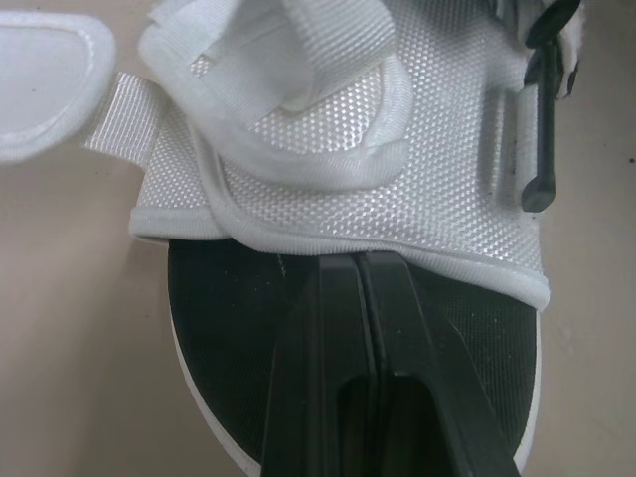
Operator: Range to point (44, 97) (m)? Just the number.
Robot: 0.088
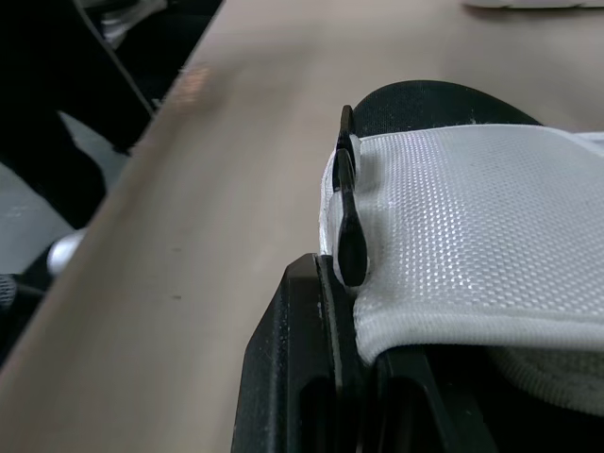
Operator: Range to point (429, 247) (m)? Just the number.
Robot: 0.069
